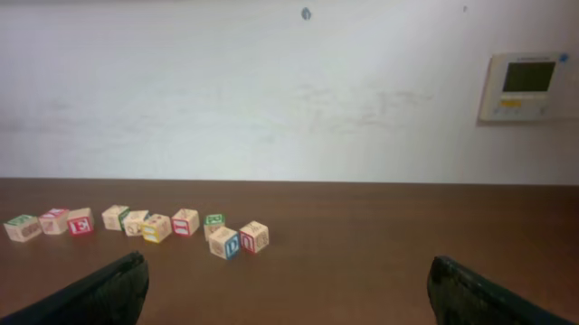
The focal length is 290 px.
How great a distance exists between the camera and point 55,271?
0.393m

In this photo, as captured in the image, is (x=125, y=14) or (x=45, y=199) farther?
(x=45, y=199)

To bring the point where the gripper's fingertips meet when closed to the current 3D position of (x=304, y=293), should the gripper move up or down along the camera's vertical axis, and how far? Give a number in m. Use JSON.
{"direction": "down", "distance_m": 0.125}

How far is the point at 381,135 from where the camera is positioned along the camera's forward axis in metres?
0.603

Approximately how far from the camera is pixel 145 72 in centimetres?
58.6

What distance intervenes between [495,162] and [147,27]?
753 millimetres

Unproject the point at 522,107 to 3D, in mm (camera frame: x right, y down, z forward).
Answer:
(450, -102, 555)

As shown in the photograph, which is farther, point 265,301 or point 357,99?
point 357,99

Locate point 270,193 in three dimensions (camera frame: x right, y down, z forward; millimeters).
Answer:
(-32, 66, 600)

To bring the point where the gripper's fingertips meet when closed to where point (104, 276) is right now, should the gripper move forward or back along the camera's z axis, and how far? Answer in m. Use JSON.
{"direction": "back", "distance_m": 0.021}

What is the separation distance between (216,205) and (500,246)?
46.9cm

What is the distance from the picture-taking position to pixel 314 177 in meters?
0.647

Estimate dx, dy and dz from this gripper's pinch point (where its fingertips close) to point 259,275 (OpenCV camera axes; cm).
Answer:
(-3.6, 11.4, 28.6)

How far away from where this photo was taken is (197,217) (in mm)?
479

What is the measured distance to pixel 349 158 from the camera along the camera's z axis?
62.6 centimetres

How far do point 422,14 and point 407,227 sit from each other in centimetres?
37.1

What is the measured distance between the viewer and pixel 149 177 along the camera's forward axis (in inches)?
26.51

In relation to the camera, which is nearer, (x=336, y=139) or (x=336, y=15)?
(x=336, y=15)

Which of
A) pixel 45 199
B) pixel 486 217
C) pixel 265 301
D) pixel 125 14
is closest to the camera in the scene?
pixel 265 301

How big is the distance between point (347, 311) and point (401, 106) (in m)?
0.406

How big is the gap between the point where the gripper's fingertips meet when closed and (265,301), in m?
0.280

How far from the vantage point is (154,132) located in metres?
0.632

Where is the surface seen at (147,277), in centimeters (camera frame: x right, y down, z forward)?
(-4.6, 3.8, 9.5)

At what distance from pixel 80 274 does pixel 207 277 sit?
6.71 inches

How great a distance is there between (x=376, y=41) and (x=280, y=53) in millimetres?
180

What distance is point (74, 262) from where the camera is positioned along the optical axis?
1.340ft

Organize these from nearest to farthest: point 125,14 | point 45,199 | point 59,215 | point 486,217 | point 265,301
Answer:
1. point 265,301
2. point 59,215
3. point 486,217
4. point 125,14
5. point 45,199
